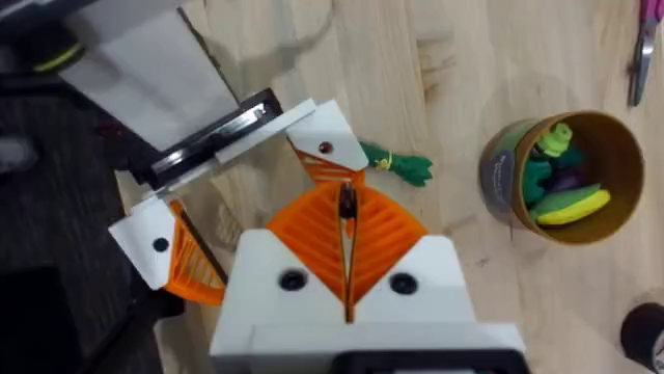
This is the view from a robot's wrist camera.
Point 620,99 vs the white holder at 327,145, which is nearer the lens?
the white holder at 327,145
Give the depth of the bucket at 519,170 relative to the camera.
around 372 millimetres
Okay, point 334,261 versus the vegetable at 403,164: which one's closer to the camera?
point 334,261
